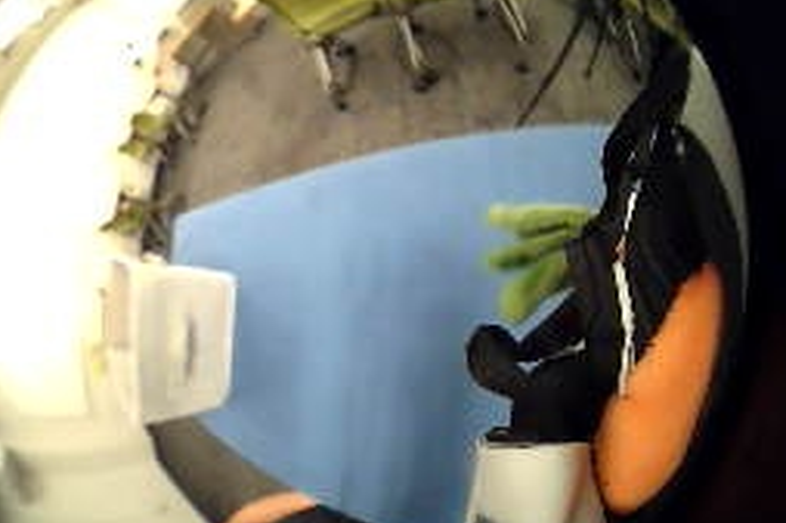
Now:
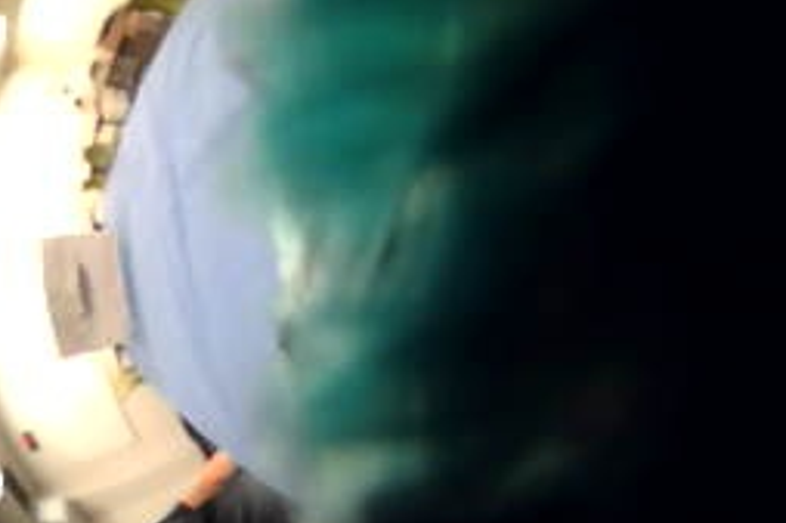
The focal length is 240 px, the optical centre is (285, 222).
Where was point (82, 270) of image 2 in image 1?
[196, 323]
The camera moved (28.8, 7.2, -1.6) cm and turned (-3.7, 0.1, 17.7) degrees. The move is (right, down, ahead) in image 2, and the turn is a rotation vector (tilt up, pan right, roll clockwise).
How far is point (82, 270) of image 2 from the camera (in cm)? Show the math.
In image 1: (196, 323)
Lens distortion: too large to triangulate
Depth by eye ≈ 34.7 cm
